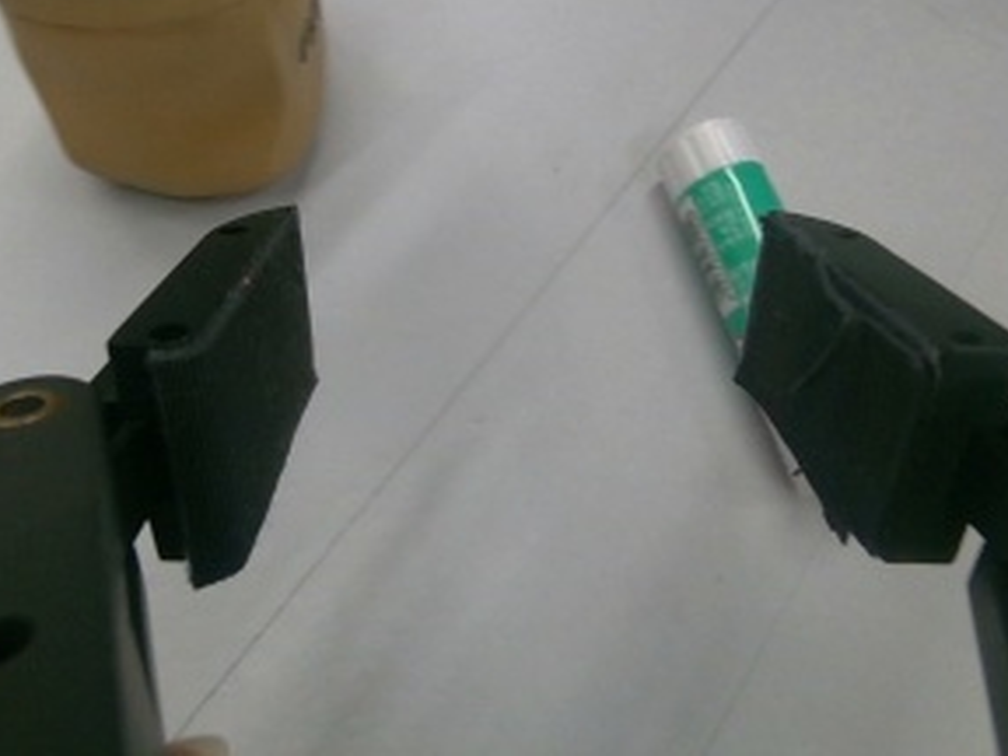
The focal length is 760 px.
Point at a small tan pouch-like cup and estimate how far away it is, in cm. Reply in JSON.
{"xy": [173, 47], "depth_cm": 15.5}
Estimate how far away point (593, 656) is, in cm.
16.8
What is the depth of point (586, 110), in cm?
22.5
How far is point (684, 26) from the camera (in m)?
0.241
